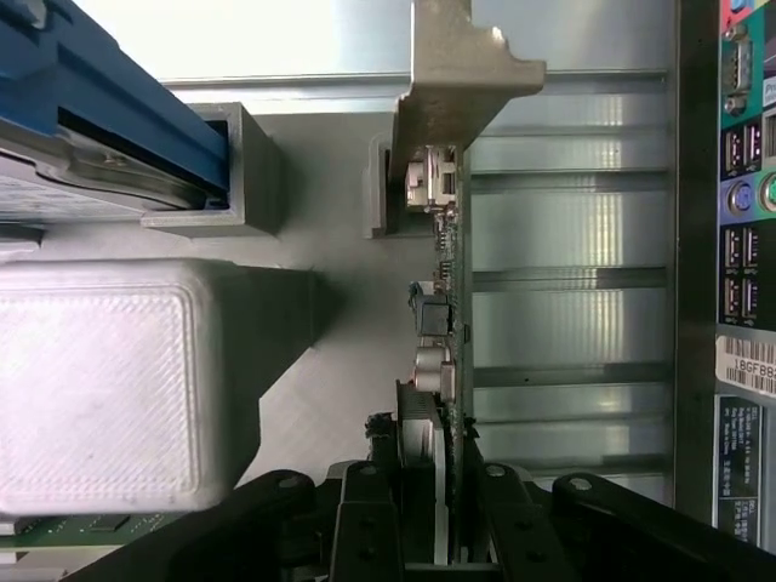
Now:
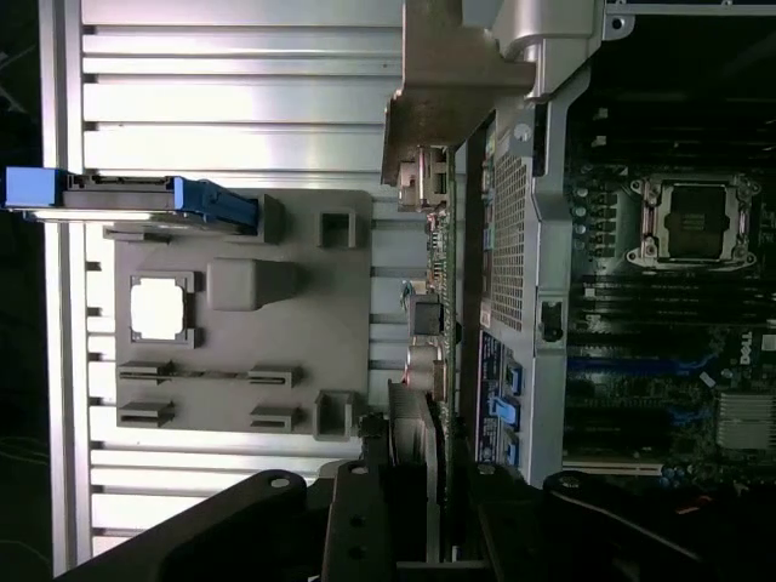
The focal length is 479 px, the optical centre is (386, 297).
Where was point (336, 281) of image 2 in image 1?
[402, 307]
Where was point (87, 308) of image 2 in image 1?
out of view
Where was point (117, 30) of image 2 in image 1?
out of view
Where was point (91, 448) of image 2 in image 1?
out of view
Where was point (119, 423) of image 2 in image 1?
out of view
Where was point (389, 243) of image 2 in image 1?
[509, 222]
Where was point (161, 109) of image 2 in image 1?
out of view
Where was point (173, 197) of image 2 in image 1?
out of view
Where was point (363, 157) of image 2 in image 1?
hidden
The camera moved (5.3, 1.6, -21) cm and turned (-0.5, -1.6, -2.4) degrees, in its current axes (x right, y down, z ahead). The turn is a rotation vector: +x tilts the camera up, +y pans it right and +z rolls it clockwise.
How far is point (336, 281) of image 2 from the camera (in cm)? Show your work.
Match in image 1: (402, 307)
Lens distortion: small
Corrected for the turn = (402, 307) rotated by (0.5, 1.6, 2.4) degrees = (415, 304)
Shift in x = 415 - 336 = 79 px
Pixels from centre = 415 - 386 = 29 px
Depth = (focal length · move right - pixels from centre · move ahead) / shift = (479 · 5.3 - 29 · (-21)) / 79 = (2538.7 - (-609)) / 79 = 3147.7 / 79 = 39.8 cm
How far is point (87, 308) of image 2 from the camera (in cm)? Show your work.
Match in image 1: out of view, so can't triangulate
Estimated depth ≈ 41.7 cm
